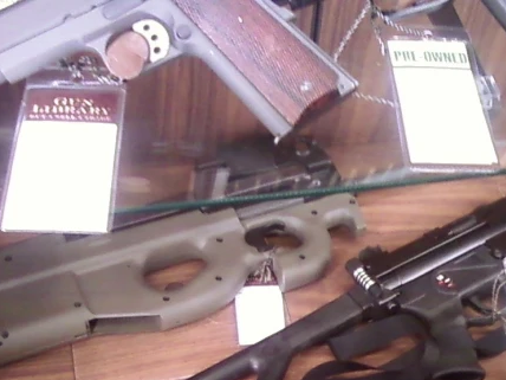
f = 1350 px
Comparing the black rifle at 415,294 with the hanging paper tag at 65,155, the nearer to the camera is the hanging paper tag.
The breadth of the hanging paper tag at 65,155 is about 3.2 inches.
